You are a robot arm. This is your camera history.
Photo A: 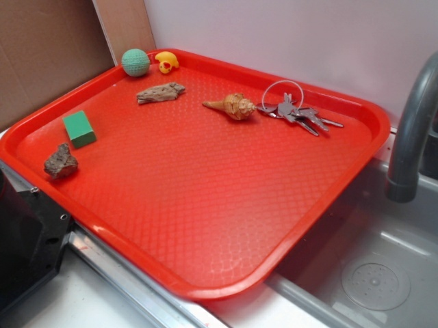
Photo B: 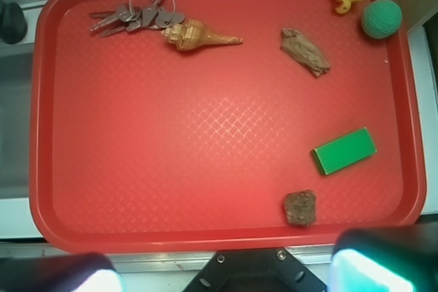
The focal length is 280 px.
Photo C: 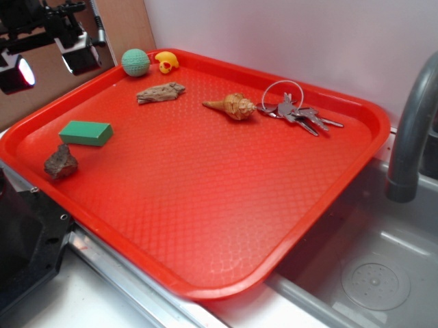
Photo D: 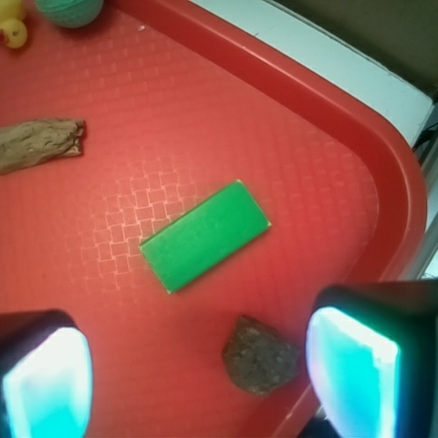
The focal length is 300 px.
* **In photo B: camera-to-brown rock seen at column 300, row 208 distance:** 26.0 centimeters
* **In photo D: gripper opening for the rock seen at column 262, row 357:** 3.4 centimeters
